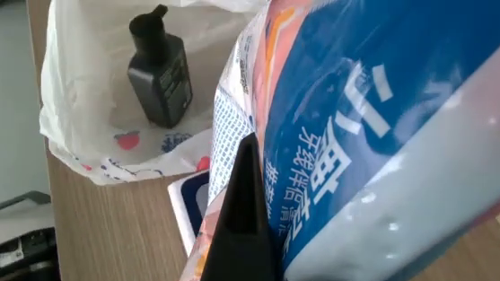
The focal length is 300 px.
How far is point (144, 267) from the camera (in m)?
0.304
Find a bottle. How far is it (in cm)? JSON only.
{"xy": [159, 76], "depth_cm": 29.2}
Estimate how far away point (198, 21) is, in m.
0.376
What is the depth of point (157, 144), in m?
0.359
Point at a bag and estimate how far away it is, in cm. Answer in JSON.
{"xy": [115, 148], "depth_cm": 34.3}
